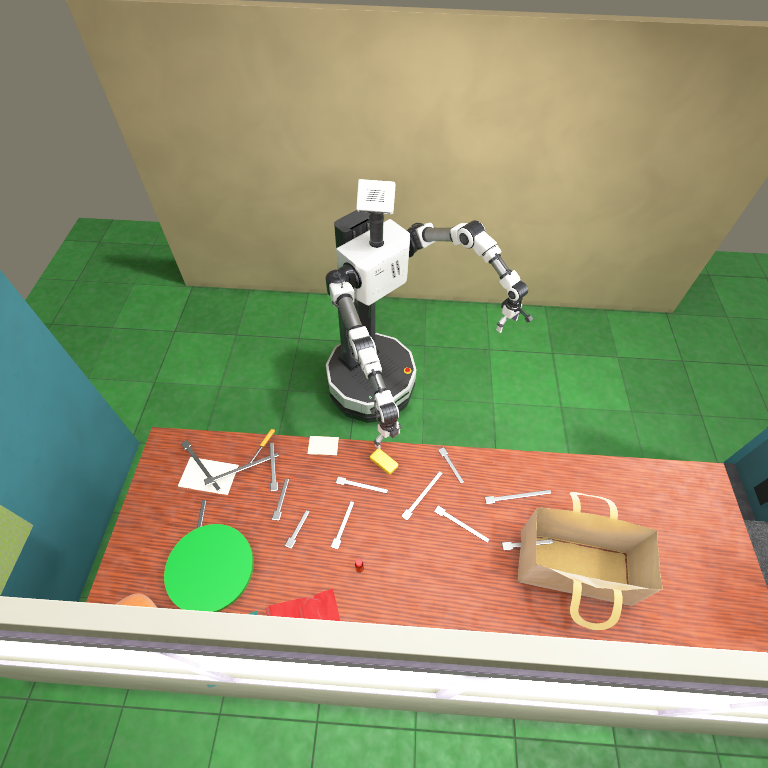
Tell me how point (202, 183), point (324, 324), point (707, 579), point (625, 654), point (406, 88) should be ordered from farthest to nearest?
1. point (324, 324)
2. point (202, 183)
3. point (406, 88)
4. point (707, 579)
5. point (625, 654)

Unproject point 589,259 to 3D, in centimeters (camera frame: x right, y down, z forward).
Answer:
(139.6, -84.6, 343.8)

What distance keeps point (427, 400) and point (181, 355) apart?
1728mm

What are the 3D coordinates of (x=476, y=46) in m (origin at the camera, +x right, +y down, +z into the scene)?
(0.445, -1.623, 2.434)

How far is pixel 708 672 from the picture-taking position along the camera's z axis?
30.49 inches

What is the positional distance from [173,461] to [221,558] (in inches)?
20.35

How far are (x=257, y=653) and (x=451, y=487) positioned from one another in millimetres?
1391

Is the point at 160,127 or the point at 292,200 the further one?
the point at 292,200

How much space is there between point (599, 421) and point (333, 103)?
245.8 centimetres

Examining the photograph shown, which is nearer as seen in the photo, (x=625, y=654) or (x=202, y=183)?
(x=625, y=654)

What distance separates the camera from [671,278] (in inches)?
138.84

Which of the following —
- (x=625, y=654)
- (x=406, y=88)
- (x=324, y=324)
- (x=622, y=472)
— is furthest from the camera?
(x=324, y=324)

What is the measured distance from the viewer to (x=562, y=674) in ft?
2.757

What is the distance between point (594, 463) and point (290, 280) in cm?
251.4

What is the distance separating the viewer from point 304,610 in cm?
185.3

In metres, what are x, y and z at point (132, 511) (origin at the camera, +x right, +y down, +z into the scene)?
(-1.031, 0.523, 2.073)

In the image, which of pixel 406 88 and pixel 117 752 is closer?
pixel 117 752

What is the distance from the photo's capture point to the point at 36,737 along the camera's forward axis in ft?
7.431

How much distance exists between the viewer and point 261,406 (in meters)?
3.279

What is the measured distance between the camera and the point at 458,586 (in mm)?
1921

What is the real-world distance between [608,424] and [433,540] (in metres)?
1.771

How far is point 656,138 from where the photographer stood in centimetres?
273.8

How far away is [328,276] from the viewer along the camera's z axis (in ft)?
7.332
